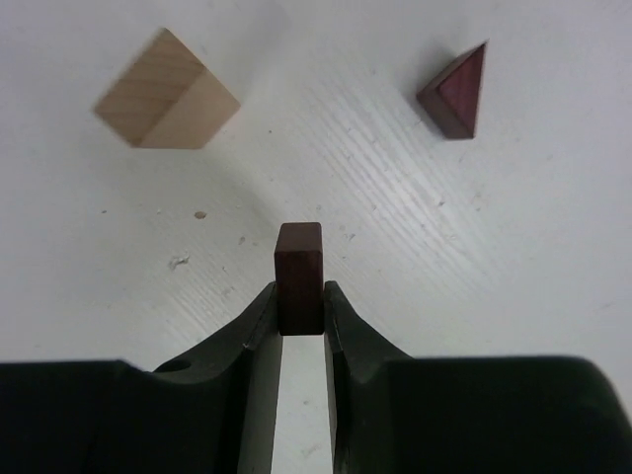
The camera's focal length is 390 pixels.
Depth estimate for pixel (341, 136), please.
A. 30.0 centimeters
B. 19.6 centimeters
B
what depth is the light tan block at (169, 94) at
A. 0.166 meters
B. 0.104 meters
B
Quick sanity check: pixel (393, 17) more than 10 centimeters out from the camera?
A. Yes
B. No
A
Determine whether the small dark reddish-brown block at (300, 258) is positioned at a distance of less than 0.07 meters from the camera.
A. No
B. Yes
A
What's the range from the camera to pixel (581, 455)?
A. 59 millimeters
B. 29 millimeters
B
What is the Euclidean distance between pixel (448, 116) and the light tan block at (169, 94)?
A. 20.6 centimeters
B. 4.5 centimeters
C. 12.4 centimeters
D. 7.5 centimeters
C
